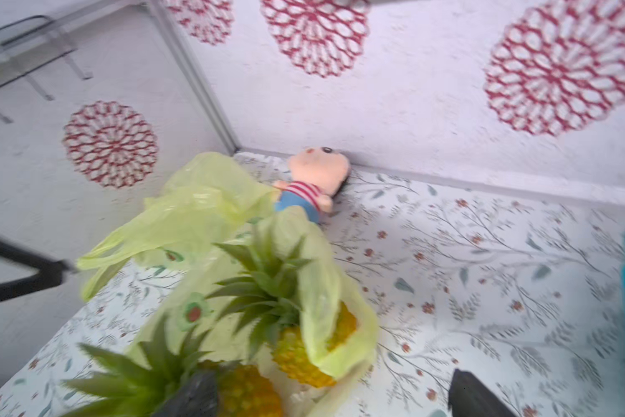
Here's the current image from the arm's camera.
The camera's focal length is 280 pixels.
Looking down the gripper's axis, the fingertips are behind the pineapple near (132, 388) by 68 mm.
Measured from the fingertips, the plush doll is 442 mm away.
Measured left/right from the fingertips, the pineapple near (132, 388) sits 145 mm left.
